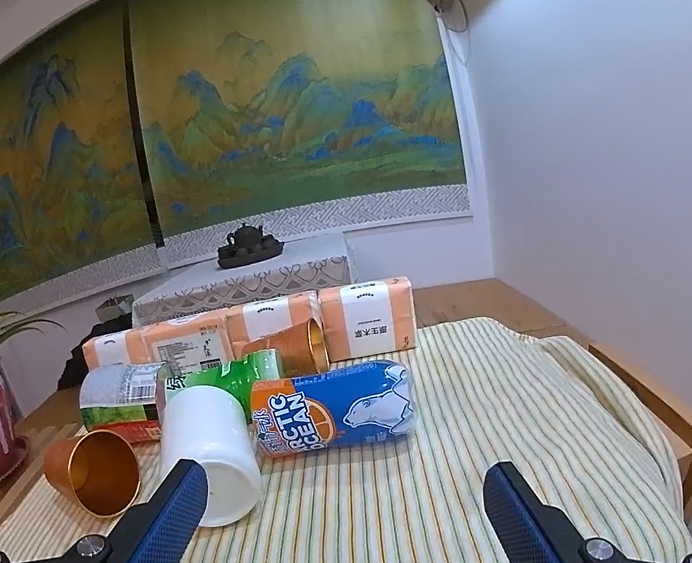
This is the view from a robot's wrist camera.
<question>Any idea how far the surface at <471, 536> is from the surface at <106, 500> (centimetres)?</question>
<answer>29.2 centimetres</answer>
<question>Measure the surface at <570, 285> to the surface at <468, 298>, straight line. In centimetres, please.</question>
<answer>51.2 centimetres</answer>
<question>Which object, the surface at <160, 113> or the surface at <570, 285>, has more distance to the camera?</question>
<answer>the surface at <160, 113></answer>
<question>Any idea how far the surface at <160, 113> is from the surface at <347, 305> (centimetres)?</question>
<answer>171.7 centimetres</answer>
